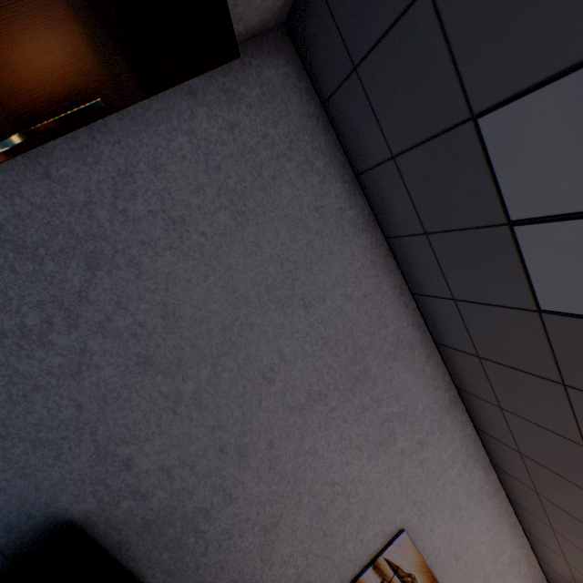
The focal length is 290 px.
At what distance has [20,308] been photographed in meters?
1.49

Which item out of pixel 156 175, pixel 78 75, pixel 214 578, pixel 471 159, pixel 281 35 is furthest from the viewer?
pixel 214 578

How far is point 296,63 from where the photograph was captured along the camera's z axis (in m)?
1.85

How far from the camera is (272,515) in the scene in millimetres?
2098

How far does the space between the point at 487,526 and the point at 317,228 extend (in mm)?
3464

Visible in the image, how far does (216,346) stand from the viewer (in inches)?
72.7

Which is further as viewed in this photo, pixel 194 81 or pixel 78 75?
pixel 194 81

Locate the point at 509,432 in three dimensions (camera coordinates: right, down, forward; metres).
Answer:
(1.72, 1.11, 2.30)

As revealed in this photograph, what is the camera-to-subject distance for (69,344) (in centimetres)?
158

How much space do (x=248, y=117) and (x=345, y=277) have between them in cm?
121

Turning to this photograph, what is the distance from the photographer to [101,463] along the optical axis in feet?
5.54

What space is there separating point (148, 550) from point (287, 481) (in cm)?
94

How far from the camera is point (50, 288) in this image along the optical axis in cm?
153

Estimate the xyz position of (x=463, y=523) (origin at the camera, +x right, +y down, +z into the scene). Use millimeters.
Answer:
(1653, 2232, 2807)

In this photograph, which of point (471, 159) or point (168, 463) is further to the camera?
point (168, 463)

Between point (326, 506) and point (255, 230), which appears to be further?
point (326, 506)

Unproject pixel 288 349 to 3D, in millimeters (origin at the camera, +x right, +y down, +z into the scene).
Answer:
(-22, 400, 2014)

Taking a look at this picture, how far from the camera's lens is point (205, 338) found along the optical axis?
1.82m

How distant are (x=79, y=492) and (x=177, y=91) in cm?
234

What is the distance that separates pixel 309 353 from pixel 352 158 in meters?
1.38

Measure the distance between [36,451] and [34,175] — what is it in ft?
4.76

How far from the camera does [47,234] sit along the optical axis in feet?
4.92

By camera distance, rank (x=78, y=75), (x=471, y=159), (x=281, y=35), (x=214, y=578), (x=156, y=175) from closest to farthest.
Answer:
1. (x=78, y=75)
2. (x=471, y=159)
3. (x=156, y=175)
4. (x=281, y=35)
5. (x=214, y=578)
